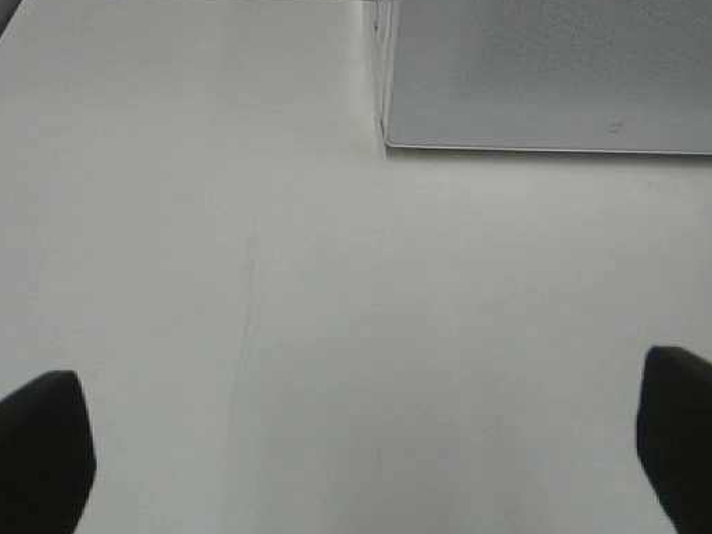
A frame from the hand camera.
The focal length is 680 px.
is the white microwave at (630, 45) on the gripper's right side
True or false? True
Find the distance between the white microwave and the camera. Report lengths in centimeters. 45.9
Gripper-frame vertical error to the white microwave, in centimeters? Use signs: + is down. -3.1
